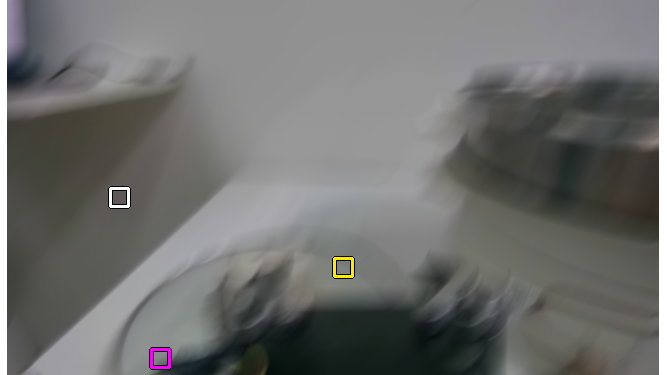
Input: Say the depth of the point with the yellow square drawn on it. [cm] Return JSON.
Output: {"value_cm": 42.1}
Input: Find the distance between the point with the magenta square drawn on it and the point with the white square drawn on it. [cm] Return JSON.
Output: {"value_cm": 66.6}
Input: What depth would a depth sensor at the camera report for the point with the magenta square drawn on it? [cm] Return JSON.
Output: {"value_cm": 30.9}
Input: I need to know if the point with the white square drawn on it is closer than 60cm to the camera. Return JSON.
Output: {"value": false}
